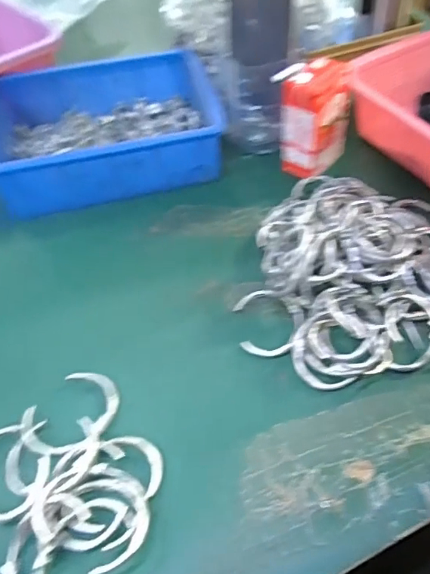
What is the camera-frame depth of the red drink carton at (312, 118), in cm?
50.3
